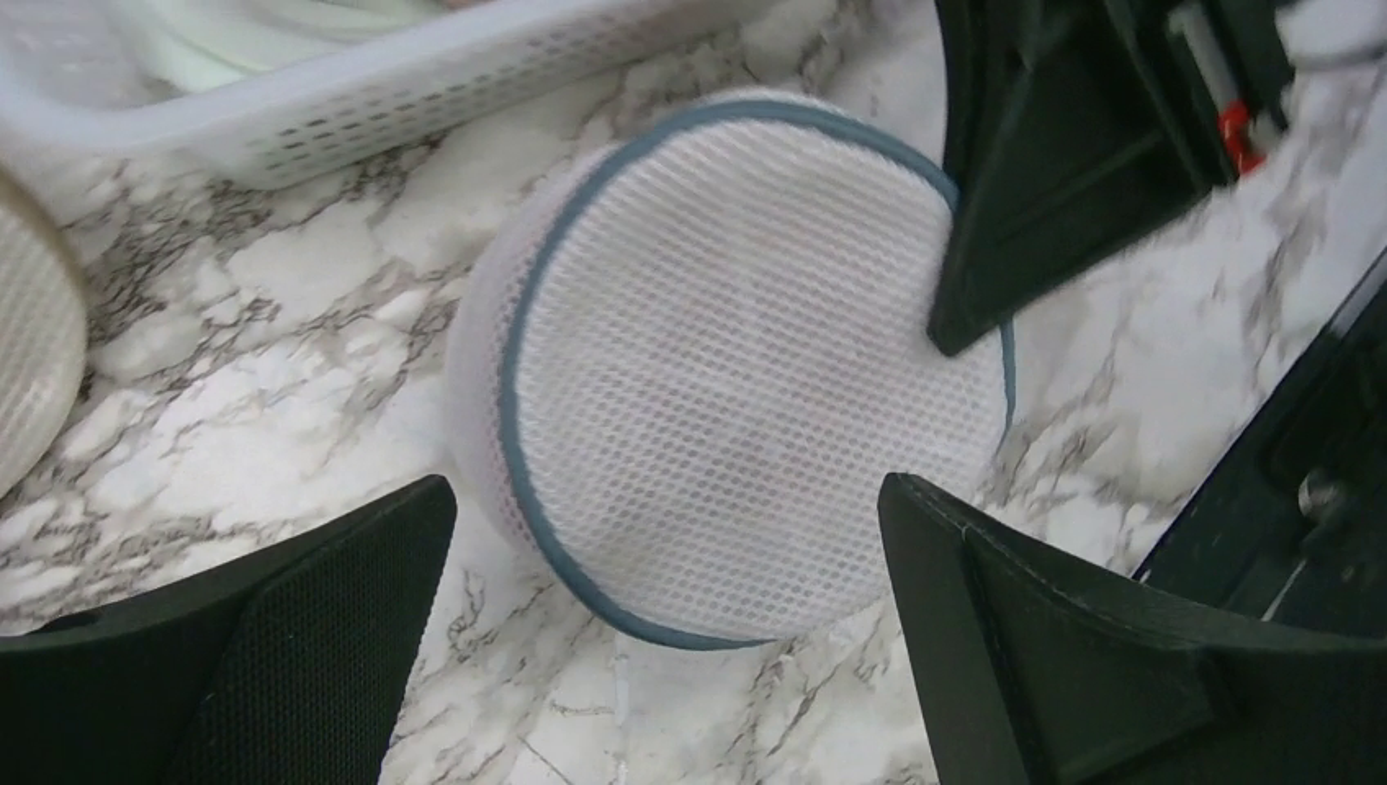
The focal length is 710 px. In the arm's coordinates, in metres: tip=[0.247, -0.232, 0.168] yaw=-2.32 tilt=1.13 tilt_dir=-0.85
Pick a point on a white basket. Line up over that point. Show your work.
White basket: at (291, 105)
Going straight down, the gripper lands at: (633, 513)
Gap right in the image ≈ -0.102 m
Gap up in the image ≈ 0.114 m
Image right, in the arm's axes = (cos(yaw), sin(yaw)) = (cos(-2.32), sin(-2.32)) = (-0.681, -0.732)
Image up, in the arm's axes = (-sin(yaw), cos(yaw)) = (0.732, -0.681)
Move = gap right × image right + gap up × image up = -0.102 × (-0.681, -0.732) + 0.114 × (0.732, -0.681) = (0.153, -0.003) m
Target = tip + move = (0.247, -0.232) + (0.153, -0.003) = (0.400, -0.235) m
Length of the move = √(0.153² + (-0.003)²) = 0.153 m
Already lined up (within 0.02 m)? 0.153 ≥ 0.02, so no
